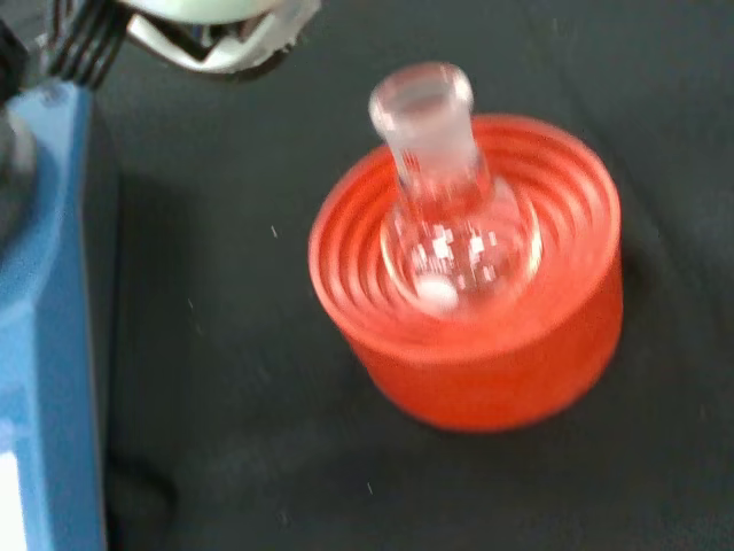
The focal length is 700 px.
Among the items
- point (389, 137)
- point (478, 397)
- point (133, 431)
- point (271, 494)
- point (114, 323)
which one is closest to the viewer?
point (389, 137)

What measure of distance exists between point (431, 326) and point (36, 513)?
0.406 feet

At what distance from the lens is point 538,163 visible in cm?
22.6

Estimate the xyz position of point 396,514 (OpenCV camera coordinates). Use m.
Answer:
(0.008, 0.074, 0.218)

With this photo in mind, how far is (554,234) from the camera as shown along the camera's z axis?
21.3 centimetres

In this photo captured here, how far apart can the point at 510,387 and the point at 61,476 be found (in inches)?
5.32

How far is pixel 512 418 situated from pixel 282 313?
104 millimetres

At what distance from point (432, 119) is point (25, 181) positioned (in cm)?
17.1

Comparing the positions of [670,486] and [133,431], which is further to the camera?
[133,431]

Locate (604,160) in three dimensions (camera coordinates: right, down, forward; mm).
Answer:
(93, -46, 279)

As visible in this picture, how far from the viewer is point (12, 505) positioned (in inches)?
7.95

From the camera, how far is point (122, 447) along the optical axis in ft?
0.87

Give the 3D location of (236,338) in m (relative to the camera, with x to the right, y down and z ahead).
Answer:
(-0.053, 0.025, 0.280)

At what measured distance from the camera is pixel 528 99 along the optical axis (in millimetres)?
313

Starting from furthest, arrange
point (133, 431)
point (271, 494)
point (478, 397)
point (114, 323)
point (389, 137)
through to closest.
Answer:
1. point (114, 323)
2. point (133, 431)
3. point (271, 494)
4. point (478, 397)
5. point (389, 137)

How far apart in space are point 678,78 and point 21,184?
0.27 meters

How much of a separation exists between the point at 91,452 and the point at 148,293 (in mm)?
96

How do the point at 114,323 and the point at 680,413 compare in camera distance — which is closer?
the point at 680,413

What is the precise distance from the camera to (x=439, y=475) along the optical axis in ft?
0.73

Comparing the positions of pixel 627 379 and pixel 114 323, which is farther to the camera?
pixel 114 323

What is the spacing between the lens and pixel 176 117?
385 mm

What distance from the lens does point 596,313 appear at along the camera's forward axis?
0.20 metres

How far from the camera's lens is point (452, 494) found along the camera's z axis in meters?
0.22
